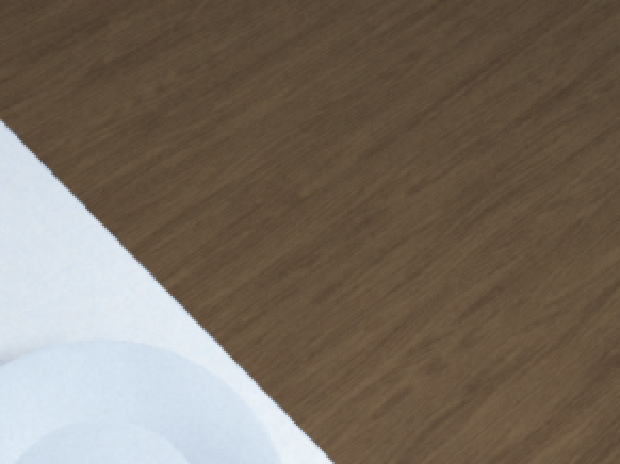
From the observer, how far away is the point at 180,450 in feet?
1.811

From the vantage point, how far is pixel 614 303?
5.300ft

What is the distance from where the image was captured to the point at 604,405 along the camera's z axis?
1.520 metres

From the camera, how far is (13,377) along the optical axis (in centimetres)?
54.8

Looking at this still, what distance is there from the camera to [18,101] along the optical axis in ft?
5.472
